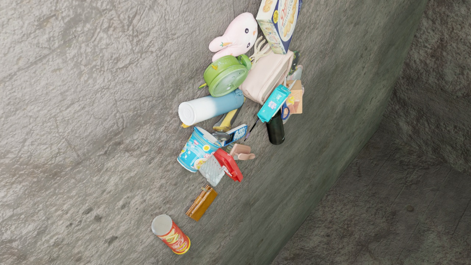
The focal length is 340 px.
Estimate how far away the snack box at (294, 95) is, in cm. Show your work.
Opposite edges: (296, 80), (296, 114)
True size ≈ 12.5 cm
Size in pixels = 114 − 80 = 34 px
Distance = focal length × true size ÷ size in pixels = 340 × 12.5 ÷ 34 = 125.0 cm
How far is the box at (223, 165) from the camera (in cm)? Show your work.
Opposite edges: (214, 152), (240, 181)
True size ≈ 13.5 cm
Size in pixels = √((240 − 214)² + (181 − 152)²) = 39 px
Distance = focal length × true size ÷ size in pixels = 340 × 13.5 ÷ 39 = 117.7 cm
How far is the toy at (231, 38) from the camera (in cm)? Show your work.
Opposite edges: (212, 61), (255, 19)
True size ≈ 16.0 cm
Size in pixels = √((255 − 212)² + (61 − 19)²) = 60 px
Distance = focal length × true size ÷ size in pixels = 340 × 16.0 ÷ 60 = 90.7 cm
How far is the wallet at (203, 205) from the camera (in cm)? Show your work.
Opposite edges: (211, 187), (191, 218)
True size ≈ 13.5 cm
Size in pixels = √((211 − 191)² + (218 − 187)²) = 37 px
Distance = focal length × true size ÷ size in pixels = 340 × 13.5 ÷ 37 = 124.1 cm
